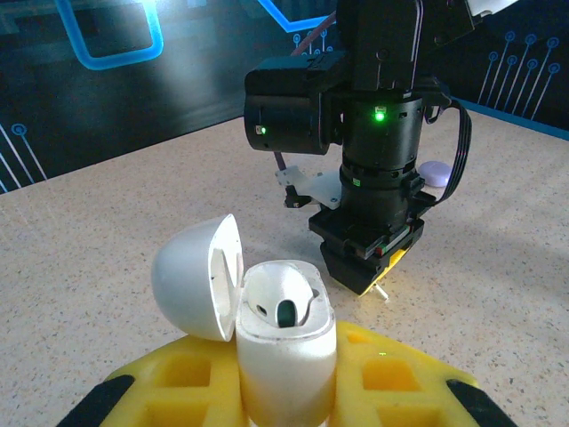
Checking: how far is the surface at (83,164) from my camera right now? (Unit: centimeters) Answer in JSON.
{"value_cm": 57.8}
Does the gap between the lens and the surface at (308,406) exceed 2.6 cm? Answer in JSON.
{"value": true}
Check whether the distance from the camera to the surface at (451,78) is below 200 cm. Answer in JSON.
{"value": true}
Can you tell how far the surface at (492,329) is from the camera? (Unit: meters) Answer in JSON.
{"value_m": 0.314}
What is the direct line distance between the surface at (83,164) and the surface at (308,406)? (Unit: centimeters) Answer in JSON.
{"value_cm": 63.0}
